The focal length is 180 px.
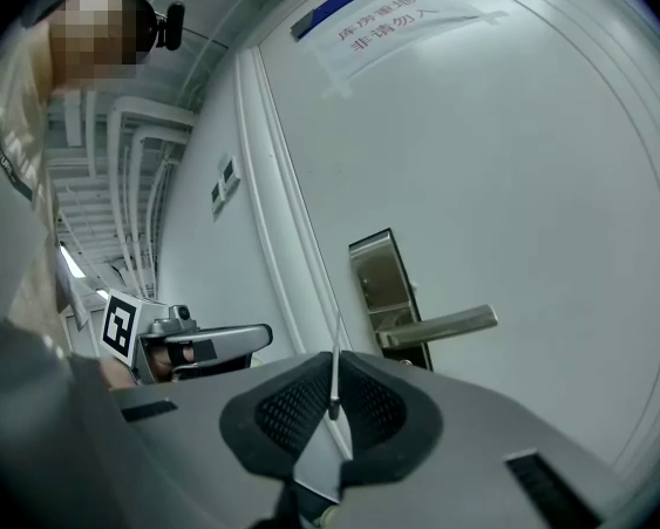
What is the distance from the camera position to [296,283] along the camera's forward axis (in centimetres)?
32.7

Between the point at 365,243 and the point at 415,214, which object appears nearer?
the point at 415,214

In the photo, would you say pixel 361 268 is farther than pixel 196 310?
No

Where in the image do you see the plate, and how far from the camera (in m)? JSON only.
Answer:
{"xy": [383, 293], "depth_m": 0.237}

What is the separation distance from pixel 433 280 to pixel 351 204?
162 mm

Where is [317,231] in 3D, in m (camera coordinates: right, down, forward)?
(-0.023, -0.058, 0.308)

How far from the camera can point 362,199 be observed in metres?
0.252

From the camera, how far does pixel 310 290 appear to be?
12.54 inches

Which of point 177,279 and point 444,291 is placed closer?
point 444,291

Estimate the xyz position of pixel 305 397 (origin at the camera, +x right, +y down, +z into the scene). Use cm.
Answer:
(-1.2, 6.2, 7.2)

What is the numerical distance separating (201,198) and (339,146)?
0.713 m

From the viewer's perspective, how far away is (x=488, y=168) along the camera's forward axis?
0.151 metres

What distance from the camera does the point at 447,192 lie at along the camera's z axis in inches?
7.29

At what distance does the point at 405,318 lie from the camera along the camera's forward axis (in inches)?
8.63

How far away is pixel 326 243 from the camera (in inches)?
11.76

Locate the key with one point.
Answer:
[334, 371]

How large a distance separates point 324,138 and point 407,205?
0.639ft

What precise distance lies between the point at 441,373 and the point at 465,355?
45 millimetres

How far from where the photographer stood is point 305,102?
0.954 ft
